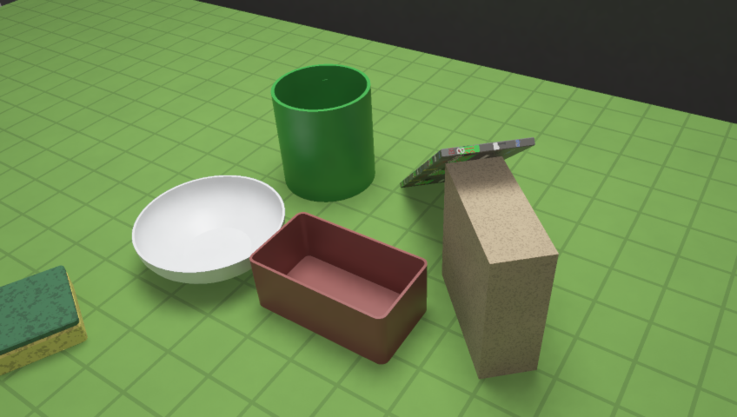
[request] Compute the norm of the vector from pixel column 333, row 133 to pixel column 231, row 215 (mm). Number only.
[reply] 122
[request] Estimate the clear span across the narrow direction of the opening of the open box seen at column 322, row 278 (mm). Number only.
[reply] 63
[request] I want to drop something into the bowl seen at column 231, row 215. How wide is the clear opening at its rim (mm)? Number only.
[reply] 123
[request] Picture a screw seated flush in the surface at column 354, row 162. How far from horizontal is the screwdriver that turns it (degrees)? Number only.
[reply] 0
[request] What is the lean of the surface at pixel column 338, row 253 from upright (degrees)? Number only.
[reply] 0
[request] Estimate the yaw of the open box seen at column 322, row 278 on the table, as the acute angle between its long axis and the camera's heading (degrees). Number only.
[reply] 55
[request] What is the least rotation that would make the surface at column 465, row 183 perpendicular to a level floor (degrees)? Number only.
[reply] 90
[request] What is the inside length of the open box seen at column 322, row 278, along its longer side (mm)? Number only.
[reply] 116
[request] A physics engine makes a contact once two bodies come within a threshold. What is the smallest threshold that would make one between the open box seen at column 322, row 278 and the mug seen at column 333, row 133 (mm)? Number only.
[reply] 75
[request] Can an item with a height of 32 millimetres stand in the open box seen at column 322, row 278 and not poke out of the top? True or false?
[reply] True
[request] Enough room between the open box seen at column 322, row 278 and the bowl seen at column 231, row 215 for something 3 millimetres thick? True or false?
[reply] True
